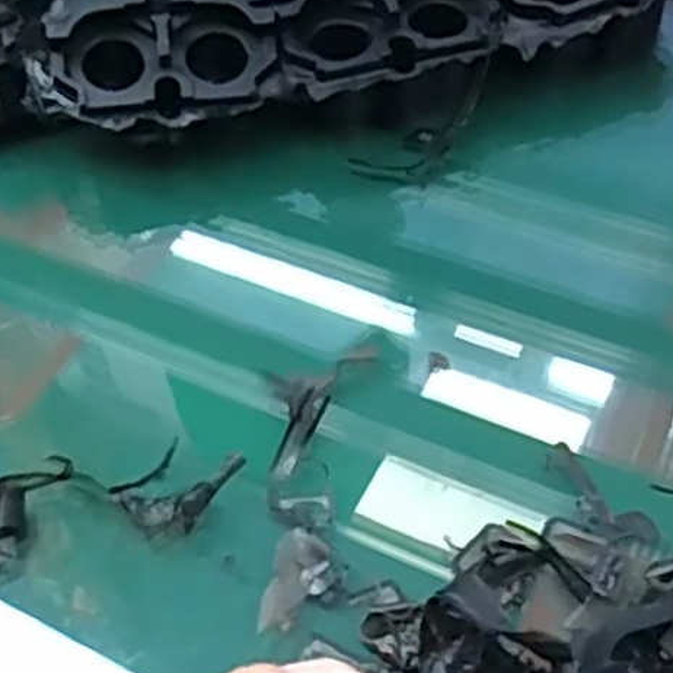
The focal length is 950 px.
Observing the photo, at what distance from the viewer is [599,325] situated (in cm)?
84.1

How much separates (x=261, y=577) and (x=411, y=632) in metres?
0.058

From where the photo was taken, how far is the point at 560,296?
0.836 metres

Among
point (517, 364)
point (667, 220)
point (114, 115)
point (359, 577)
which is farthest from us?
point (517, 364)

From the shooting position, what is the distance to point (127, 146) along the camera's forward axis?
491mm

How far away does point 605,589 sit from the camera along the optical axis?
0.309 metres

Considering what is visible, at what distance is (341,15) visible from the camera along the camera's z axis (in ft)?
1.456

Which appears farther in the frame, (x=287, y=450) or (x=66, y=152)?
(x=66, y=152)

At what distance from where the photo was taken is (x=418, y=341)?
131.1 centimetres

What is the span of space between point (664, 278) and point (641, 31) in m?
0.367

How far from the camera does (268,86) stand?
0.432m

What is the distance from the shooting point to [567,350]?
33.95 inches

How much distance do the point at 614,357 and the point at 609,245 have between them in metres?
0.104

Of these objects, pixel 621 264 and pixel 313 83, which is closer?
pixel 313 83

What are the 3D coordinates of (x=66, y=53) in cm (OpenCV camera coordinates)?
(-11.8, -12.4, 42.0)

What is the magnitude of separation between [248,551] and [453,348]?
0.980 m

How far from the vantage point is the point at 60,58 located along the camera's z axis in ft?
1.379

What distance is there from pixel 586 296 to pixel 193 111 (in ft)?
1.627

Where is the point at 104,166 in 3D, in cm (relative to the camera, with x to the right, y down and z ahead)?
(-12.1, -8.8, 49.7)

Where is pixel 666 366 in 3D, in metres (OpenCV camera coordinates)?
(0.286, 0.026, 0.836)

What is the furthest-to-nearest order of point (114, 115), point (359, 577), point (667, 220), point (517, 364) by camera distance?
point (517, 364)
point (667, 220)
point (114, 115)
point (359, 577)

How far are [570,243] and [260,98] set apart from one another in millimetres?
452

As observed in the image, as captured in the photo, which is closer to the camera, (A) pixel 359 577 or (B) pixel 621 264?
(A) pixel 359 577
